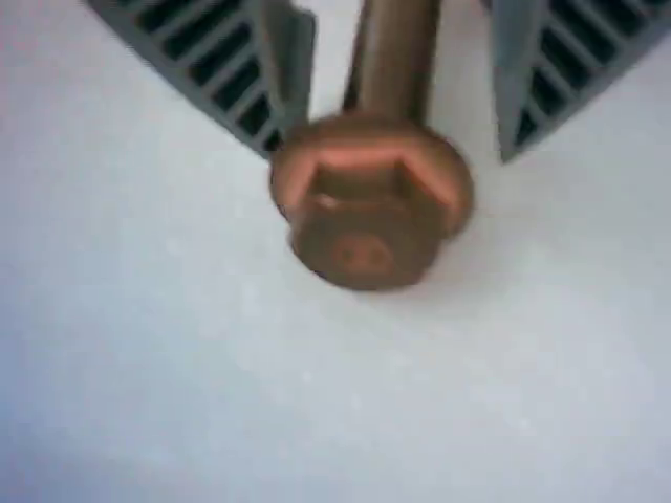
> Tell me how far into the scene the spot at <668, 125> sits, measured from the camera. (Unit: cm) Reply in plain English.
Estimated at 12.7 cm.
